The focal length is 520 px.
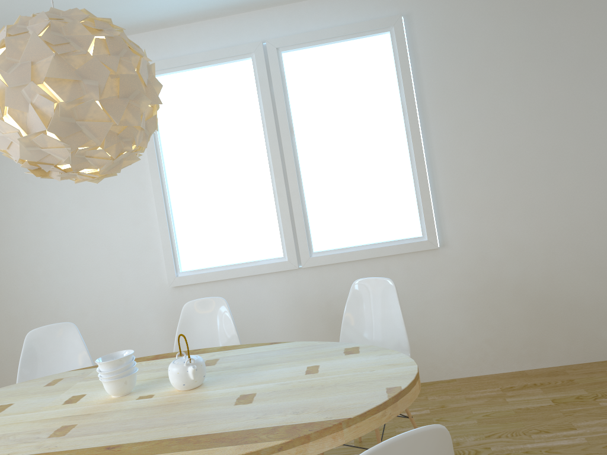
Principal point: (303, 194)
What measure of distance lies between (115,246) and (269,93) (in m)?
1.55

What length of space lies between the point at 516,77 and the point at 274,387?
2617 millimetres

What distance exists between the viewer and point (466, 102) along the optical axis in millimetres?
3502

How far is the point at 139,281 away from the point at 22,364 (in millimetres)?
1009

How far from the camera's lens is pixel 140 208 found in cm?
374

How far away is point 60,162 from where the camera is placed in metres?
1.80

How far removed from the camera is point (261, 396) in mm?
1869

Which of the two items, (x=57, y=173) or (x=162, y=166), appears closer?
(x=57, y=173)

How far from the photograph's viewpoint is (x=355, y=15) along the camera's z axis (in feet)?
11.7

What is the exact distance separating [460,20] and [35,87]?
2761 millimetres

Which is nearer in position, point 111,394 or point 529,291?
point 111,394

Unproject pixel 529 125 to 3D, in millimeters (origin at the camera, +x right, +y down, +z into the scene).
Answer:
(1494, -457, 3467)

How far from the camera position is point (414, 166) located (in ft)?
11.5

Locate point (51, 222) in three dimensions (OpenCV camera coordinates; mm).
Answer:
(-1829, 204, 3805)

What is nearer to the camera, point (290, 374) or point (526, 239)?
point (290, 374)

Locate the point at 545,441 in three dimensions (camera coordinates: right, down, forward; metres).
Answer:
(1.20, 1.23, 2.61)

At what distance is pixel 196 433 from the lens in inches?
64.8

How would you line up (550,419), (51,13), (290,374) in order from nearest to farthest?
(51,13), (290,374), (550,419)

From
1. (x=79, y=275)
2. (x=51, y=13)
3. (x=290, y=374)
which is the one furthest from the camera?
(x=79, y=275)

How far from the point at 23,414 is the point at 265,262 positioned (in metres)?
1.82

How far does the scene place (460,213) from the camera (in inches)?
139

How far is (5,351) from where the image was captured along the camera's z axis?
3.87 metres

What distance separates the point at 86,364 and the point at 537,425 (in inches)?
97.6
